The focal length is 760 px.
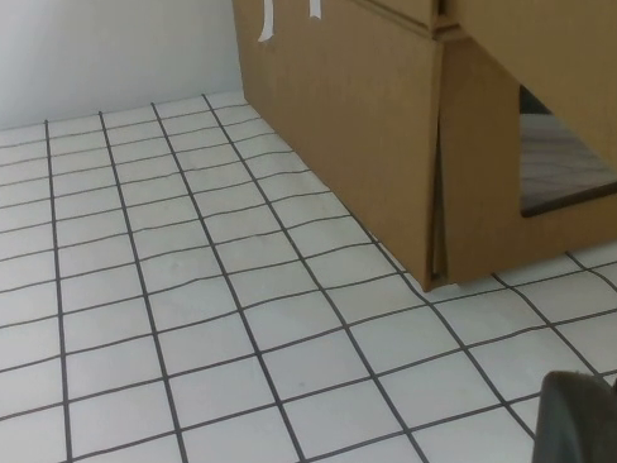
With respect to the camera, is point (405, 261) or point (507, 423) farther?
point (405, 261)

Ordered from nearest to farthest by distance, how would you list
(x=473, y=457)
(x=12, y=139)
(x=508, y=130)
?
(x=473, y=457) < (x=508, y=130) < (x=12, y=139)

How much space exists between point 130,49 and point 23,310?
1.089ft

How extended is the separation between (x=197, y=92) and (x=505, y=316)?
430 mm

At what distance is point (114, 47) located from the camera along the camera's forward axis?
27.41 inches

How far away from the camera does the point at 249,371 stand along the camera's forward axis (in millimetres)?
384

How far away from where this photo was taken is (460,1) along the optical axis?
0.34 metres

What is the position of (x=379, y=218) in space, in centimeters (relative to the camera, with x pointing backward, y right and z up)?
(-47.0, 4.4, 0.8)

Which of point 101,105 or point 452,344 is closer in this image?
point 452,344

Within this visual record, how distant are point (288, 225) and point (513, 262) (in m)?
0.15

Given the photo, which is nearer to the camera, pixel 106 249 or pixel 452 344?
pixel 452 344

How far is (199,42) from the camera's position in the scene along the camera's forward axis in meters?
0.72

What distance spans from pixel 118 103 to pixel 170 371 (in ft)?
1.30

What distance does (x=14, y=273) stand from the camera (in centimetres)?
48.0

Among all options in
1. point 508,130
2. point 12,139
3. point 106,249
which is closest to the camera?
point 508,130

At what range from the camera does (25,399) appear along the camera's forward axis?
1.237 ft

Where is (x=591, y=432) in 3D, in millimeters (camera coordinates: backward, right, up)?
(-94, 35, -25)

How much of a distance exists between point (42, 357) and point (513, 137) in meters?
0.27

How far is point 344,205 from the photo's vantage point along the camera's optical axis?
0.53 m

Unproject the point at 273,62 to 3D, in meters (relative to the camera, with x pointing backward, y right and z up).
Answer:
(-0.614, -0.028, 0.133)

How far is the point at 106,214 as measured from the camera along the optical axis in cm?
53.9

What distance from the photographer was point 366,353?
1.281ft

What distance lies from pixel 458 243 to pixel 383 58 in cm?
10.8
